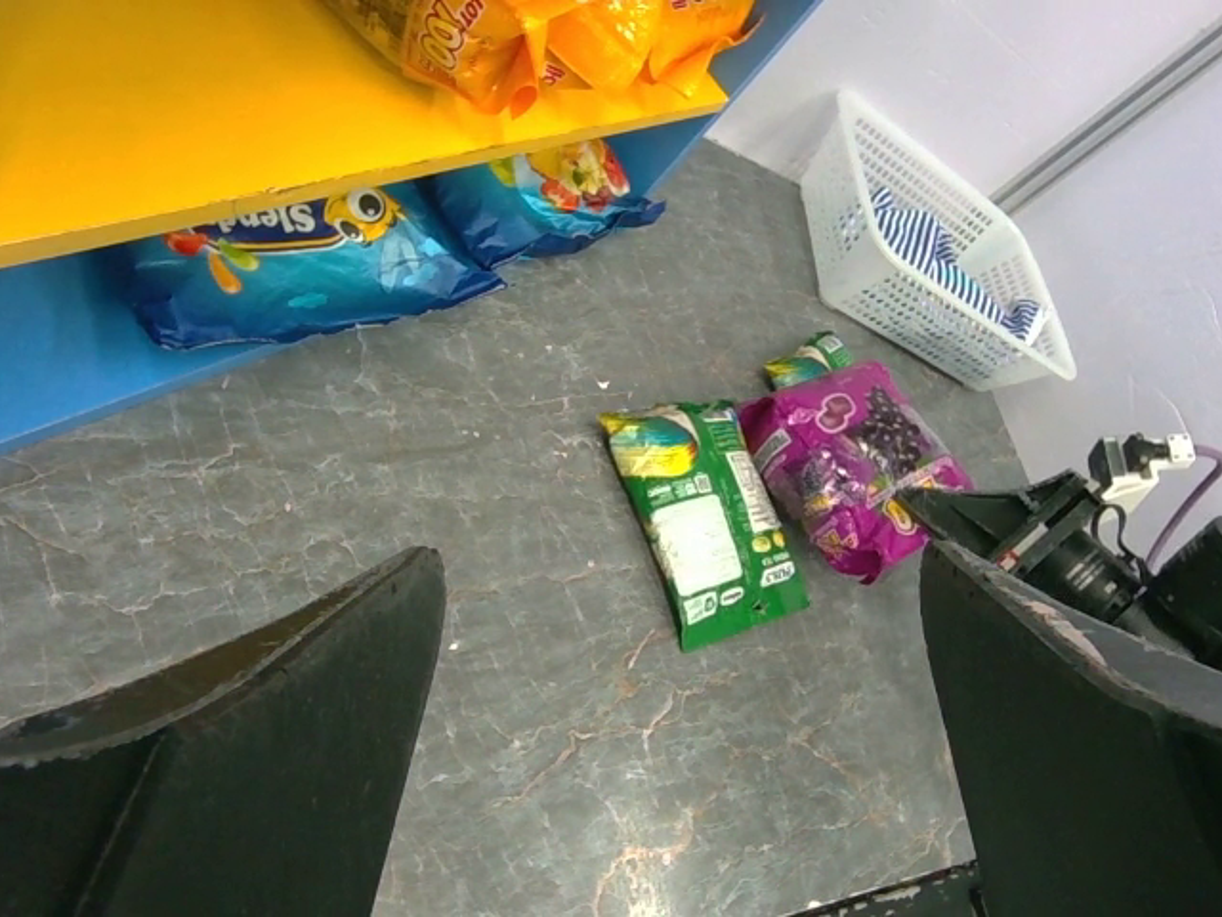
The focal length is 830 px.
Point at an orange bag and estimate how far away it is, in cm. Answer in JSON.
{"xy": [695, 46], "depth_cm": 52.0}
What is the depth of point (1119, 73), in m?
0.922
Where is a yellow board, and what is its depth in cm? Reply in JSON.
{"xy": [144, 115], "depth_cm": 28.7}
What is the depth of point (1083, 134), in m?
0.986
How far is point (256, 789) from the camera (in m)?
0.084
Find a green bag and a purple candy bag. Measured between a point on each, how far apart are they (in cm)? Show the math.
Green bag: pixel (684, 467), depth ≈ 55.3 cm
Purple candy bag: pixel (846, 447), depth ≈ 60.8 cm
Offset across the image ≈ 12.0 cm
Depth offset = 60.8 − 55.3 = 5.5 cm
Straight-line distance = √(offset across the image² + depth offset²) = √(12.0² + 5.5²) = 13.2 cm
